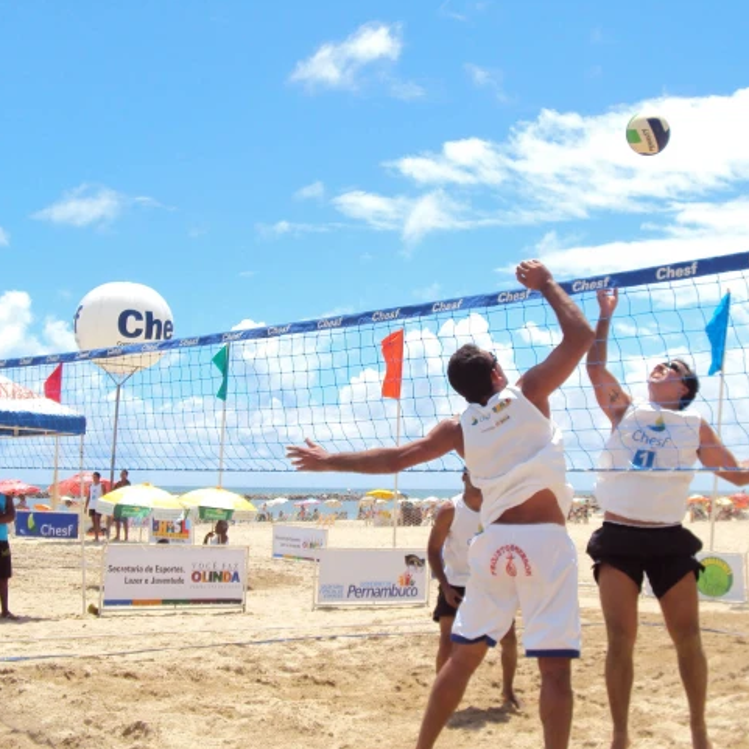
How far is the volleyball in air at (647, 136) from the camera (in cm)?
593.0
